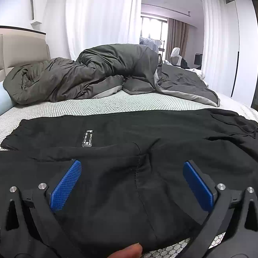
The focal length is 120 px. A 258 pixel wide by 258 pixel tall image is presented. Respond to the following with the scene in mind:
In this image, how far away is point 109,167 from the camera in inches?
6.99

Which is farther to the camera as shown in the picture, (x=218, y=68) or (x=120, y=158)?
(x=218, y=68)

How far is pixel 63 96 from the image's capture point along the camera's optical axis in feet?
1.66

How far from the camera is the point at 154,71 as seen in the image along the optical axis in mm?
711

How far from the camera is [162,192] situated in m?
0.16

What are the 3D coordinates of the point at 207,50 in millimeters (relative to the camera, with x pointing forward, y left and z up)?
(1305, -1202, 1191)

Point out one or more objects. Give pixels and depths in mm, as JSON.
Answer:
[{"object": "white-lettered label", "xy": [87, 137], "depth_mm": 272}]

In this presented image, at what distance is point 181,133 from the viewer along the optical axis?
0.948 ft

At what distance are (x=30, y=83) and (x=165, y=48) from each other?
353.9 cm

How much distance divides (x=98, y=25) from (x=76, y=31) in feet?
1.01

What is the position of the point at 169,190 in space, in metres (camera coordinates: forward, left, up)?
(0.161, -0.060, -0.092)

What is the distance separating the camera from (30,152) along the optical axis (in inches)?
7.78

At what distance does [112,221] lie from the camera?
0.390ft

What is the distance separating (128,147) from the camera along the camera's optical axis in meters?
0.20

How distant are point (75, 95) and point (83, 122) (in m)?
0.28

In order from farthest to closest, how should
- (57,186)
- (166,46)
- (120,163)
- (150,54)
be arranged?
(166,46), (150,54), (120,163), (57,186)

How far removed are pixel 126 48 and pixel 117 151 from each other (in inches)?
30.06

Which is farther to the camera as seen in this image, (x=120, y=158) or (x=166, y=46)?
(x=166, y=46)
